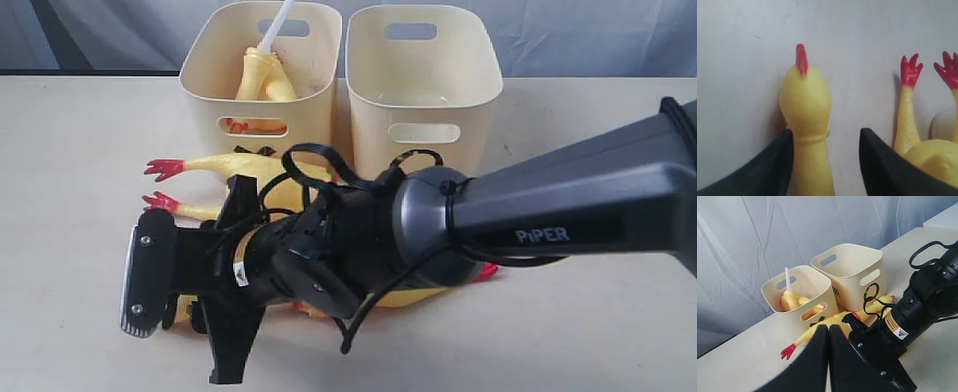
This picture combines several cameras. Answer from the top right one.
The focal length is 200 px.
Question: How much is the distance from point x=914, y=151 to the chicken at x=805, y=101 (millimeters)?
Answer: 125

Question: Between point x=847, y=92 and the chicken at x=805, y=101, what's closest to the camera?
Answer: chicken at x=805, y=101

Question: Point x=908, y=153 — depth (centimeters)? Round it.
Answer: 20

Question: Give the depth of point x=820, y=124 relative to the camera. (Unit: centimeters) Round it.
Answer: 14

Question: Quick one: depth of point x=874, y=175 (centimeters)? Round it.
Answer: 9

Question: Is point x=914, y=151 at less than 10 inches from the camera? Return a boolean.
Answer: true

